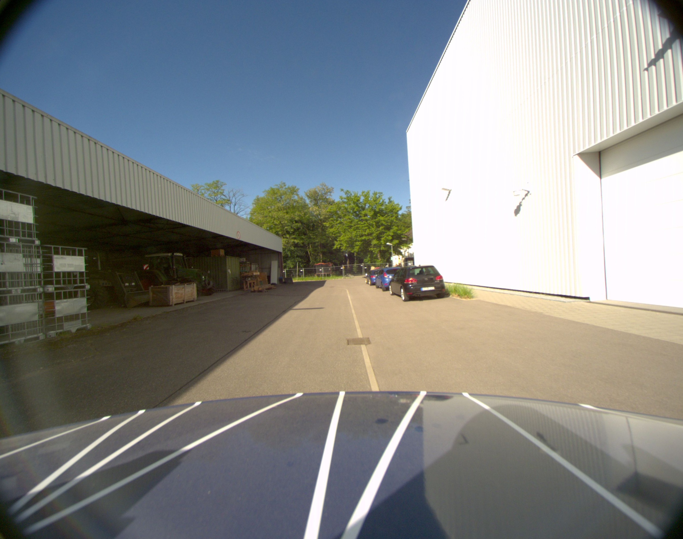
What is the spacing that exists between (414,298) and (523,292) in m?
4.27

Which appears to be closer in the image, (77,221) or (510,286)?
(510,286)

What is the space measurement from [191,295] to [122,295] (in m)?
2.89

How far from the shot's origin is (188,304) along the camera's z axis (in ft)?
42.1

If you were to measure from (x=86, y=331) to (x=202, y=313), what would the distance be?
3.60 metres

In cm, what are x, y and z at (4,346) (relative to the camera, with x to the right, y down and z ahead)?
(-770, 169, 546)

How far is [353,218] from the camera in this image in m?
39.1

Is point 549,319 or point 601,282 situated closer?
point 549,319

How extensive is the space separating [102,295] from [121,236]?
927 centimetres

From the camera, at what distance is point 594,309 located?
6.64m

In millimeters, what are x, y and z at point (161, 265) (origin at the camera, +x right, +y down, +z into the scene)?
(-11256, -402, 14850)

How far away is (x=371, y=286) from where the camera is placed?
2052 cm

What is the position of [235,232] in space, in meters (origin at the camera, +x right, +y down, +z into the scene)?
(-7.37, -2.73, 16.54)

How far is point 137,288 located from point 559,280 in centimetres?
1847

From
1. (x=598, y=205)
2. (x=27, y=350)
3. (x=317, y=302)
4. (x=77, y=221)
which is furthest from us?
(x=77, y=221)

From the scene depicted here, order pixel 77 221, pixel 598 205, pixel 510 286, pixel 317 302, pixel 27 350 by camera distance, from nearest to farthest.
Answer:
pixel 27 350, pixel 598 205, pixel 510 286, pixel 317 302, pixel 77 221

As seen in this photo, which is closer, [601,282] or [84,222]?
[601,282]

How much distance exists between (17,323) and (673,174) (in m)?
15.2

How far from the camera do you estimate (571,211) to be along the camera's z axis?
7286 mm

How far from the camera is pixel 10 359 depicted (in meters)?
4.97

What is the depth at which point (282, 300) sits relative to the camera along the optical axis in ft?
43.4

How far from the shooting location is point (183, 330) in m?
7.08

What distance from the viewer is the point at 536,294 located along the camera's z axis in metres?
8.81
